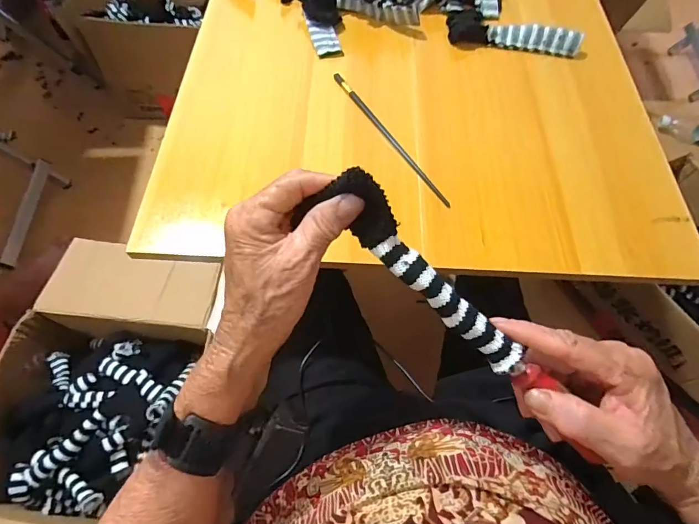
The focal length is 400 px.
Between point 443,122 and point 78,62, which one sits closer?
point 443,122

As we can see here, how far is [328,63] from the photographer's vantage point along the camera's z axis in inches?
21.24

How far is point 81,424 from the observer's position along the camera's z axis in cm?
55.2

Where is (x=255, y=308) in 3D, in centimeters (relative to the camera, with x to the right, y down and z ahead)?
(-5.5, 2.7, 23.7)

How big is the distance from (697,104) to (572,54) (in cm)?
111.4

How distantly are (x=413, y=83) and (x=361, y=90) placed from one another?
0.226 ft

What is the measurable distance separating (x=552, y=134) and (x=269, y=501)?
501 millimetres

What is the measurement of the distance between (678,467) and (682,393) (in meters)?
0.68

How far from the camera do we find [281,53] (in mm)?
552

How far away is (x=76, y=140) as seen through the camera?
116.7 cm

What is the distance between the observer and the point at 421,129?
0.50 m

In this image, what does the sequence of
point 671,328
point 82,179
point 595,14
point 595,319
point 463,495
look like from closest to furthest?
1. point 463,495
2. point 595,14
3. point 671,328
4. point 595,319
5. point 82,179

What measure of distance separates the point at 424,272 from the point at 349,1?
1.673 ft

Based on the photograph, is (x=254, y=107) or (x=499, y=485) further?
(x=254, y=107)

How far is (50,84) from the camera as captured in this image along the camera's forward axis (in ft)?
4.03

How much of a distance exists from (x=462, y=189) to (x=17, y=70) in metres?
1.50

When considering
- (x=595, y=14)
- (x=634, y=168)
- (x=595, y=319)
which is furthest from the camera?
(x=595, y=319)

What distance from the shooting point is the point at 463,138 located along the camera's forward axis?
0.49 m

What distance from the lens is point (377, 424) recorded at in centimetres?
45.9

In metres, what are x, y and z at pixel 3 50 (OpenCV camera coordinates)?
(-1.138, -0.697, 1.330)

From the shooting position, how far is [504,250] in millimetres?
417

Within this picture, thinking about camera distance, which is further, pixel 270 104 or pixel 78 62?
pixel 78 62

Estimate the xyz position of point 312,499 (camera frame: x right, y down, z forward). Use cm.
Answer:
(-2.9, 18.6, 31.6)
